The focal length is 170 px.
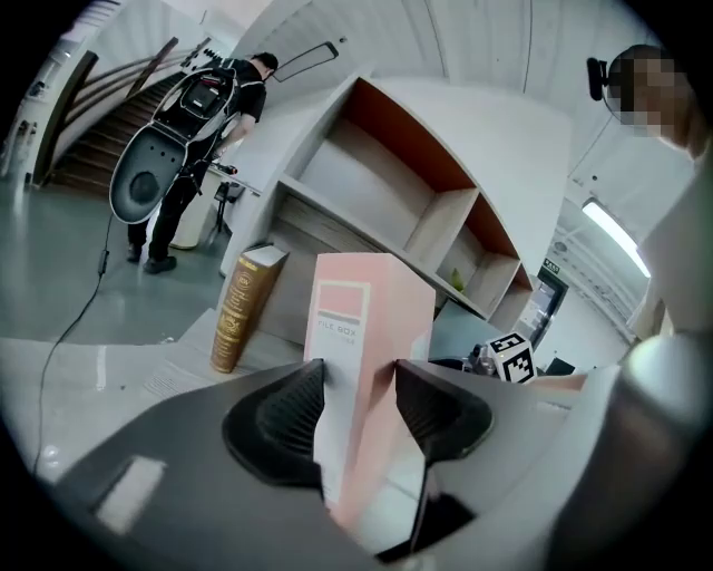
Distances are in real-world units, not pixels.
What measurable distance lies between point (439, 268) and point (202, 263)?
1895 millimetres

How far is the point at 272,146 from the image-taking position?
151.4 centimetres

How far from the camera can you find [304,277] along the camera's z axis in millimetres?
381

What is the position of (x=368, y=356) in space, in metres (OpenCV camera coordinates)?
(0.006, 0.041, 0.085)

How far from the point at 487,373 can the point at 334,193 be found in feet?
1.420

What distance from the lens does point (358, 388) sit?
8.4 centimetres

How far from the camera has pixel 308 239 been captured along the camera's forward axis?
1.165 ft

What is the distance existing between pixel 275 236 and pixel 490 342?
463 millimetres

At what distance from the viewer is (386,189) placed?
35.9cm

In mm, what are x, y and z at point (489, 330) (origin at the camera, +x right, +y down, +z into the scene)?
(343, 132, 363)

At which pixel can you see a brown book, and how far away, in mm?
[241, 308], 209 mm

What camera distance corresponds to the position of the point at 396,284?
94mm

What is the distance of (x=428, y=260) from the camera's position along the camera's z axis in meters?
0.326

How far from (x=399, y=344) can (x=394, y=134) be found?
372 mm

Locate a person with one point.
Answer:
(247, 98)

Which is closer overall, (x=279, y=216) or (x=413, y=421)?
(x=413, y=421)

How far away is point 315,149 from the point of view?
279 millimetres

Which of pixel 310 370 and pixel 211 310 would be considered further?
pixel 211 310

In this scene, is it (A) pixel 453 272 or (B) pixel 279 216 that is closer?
(B) pixel 279 216
